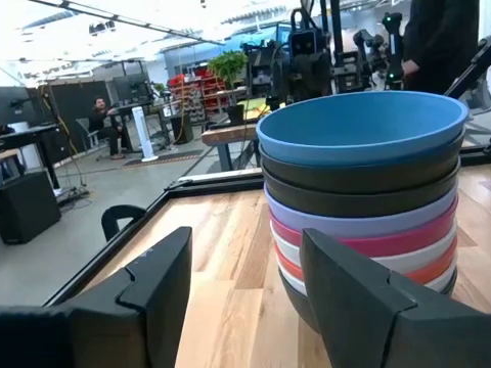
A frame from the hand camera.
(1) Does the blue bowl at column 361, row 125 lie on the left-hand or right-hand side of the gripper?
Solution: right
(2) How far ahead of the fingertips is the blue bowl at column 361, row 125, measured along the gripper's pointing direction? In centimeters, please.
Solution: around 22.1 centimeters
